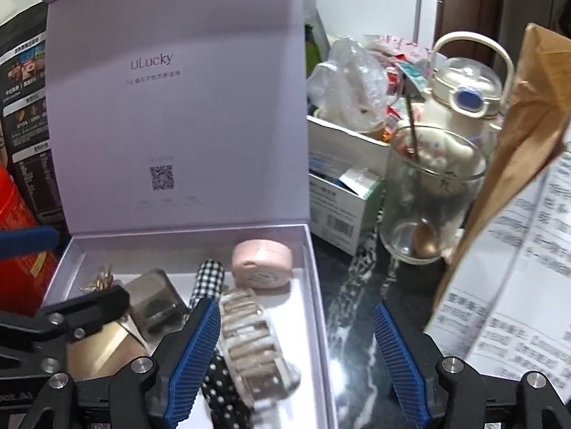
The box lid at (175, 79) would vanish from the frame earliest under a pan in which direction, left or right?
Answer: right
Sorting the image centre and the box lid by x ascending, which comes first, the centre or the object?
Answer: the object
